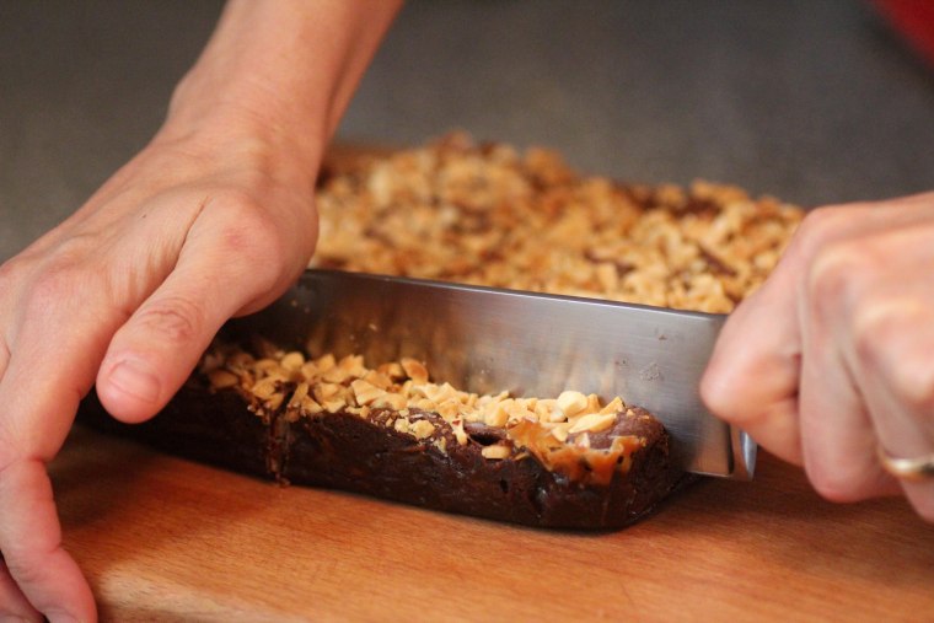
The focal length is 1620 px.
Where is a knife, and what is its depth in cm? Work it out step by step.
Position in the image: (519, 347)
Endpoints: (231, 321), (751, 439)
Size in the image = √((751 − 231)² + (439 − 321)²) = 533 px
Real size ≈ 16.3 cm
Depth = focal length × real size ÷ size in the image = 1620 × 16.3 ÷ 533 = 49.5 cm
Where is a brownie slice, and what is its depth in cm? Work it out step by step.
Position in the image: (414, 438)
Endpoints: (90, 398), (685, 477)
Size in the image = √((685 − 90)² + (477 − 398)²) = 600 px
Real size ≈ 17.9 cm
Depth = focal length × real size ÷ size in the image = 1620 × 17.9 ÷ 600 = 48.3 cm
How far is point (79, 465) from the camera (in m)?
0.52
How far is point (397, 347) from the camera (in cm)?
51.5
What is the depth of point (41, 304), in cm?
46.0
